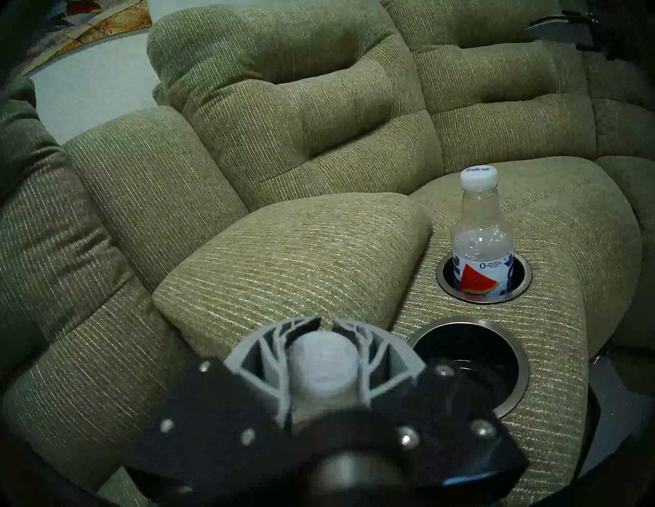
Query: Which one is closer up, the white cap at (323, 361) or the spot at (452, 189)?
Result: Should be the white cap at (323, 361).
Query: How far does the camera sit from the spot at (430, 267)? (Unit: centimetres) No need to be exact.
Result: Around 32 centimetres.
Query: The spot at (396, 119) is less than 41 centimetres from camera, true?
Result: no
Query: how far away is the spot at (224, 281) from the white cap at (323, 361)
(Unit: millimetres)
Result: ~212 millimetres
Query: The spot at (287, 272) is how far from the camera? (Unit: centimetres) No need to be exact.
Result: Approximately 25 centimetres.
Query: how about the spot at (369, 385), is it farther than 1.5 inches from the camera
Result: yes
